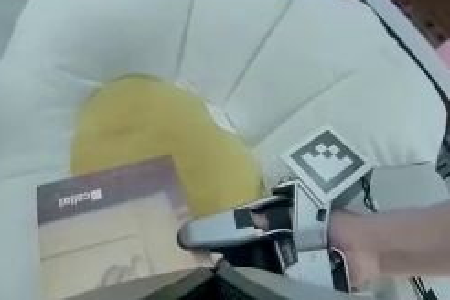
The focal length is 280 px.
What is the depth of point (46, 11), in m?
0.417
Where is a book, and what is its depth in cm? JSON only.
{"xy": [110, 227], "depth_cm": 26.1}
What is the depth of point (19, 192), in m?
0.335
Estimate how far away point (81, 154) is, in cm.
39.9
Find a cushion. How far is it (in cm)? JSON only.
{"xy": [141, 125], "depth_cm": 46.2}
